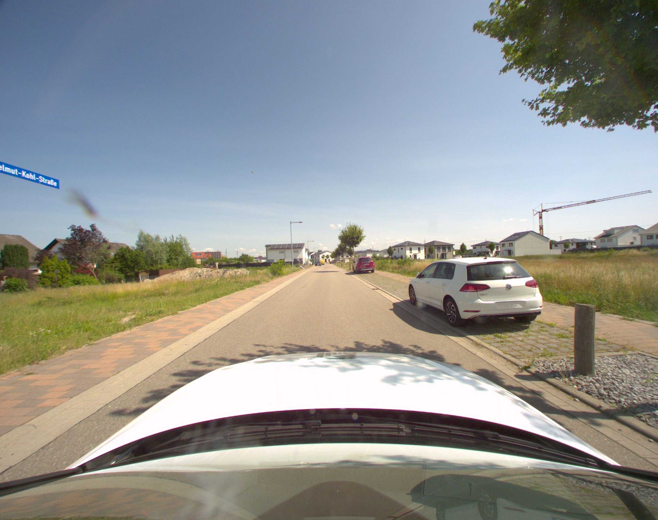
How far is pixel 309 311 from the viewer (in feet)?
24.4

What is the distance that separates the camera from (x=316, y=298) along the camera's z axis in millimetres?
9845

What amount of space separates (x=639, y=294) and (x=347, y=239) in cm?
2553

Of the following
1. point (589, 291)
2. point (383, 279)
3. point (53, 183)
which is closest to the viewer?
point (53, 183)

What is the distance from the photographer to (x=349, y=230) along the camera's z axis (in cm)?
3059

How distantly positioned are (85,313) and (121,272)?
4380 cm

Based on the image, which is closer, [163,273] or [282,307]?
[282,307]

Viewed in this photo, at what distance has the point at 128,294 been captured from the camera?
773 inches

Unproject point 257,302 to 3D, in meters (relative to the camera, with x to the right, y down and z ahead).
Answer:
(-2.78, 1.61, 9.04)

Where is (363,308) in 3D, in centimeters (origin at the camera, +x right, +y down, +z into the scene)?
(93, 154, 761)

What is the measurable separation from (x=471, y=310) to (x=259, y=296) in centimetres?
805

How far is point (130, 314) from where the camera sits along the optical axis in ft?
24.2

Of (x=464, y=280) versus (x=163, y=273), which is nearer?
(x=464, y=280)

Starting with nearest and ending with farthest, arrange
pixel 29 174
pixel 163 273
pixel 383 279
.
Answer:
pixel 29 174 < pixel 383 279 < pixel 163 273

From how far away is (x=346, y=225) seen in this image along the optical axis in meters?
31.9

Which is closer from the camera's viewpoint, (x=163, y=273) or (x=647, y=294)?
(x=647, y=294)

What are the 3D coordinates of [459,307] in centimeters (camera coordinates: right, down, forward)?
(263, 100, 515)

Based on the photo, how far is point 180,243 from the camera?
202 ft

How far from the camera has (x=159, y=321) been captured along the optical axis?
20.8ft

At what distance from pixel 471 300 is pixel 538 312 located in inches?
52.8

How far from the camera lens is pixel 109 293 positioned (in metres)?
18.8

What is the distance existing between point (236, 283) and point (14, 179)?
1355 cm

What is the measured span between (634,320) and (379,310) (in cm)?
523
